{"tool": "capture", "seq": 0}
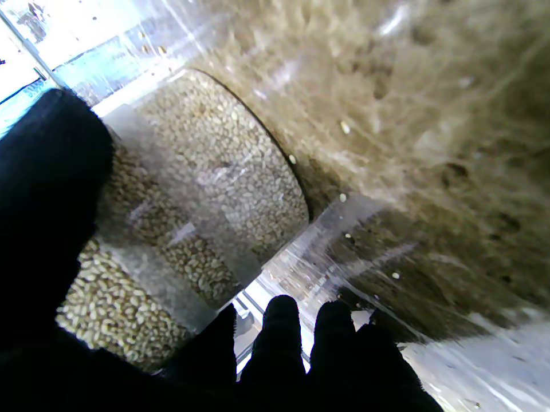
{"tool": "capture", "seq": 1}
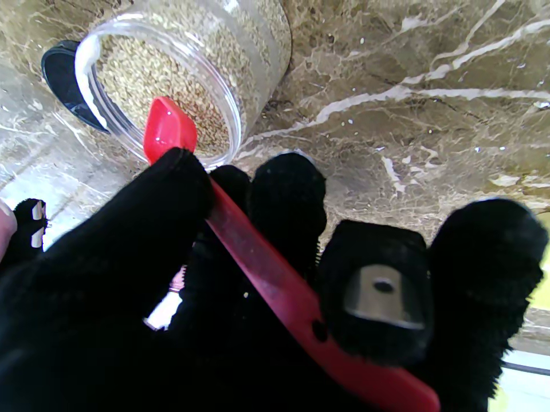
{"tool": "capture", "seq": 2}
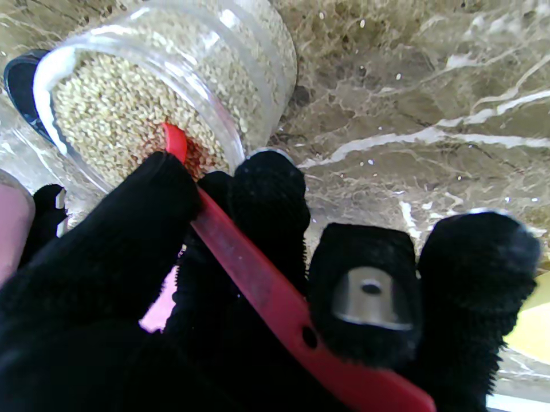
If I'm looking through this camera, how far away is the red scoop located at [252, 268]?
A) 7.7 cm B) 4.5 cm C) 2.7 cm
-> A)
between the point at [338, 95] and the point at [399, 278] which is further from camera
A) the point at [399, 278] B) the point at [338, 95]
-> B)
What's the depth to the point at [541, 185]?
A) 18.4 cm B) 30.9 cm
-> A)
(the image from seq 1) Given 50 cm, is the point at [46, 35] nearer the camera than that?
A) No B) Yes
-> B)
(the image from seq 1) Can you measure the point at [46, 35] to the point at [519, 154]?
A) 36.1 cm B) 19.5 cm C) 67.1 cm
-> A)
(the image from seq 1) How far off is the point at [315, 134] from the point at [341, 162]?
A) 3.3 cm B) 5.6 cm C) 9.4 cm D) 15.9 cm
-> A)
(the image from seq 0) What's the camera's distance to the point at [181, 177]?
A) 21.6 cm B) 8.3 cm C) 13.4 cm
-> B)
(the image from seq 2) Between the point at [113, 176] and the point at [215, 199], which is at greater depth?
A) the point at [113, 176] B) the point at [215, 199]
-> A)
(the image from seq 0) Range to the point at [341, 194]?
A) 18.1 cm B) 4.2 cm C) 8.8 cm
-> C)
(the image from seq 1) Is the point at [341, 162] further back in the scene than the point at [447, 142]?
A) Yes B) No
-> A)
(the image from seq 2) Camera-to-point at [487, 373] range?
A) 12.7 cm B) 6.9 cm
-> B)
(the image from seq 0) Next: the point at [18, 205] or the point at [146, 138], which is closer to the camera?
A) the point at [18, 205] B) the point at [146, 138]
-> A)
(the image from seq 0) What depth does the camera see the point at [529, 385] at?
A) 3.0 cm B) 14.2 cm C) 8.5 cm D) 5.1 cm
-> C)
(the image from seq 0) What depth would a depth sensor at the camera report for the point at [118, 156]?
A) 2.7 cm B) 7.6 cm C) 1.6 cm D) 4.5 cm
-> B)
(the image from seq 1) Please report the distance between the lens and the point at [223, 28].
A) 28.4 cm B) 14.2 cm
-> B)
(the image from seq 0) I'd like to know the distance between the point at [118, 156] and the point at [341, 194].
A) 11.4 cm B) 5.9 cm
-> B)
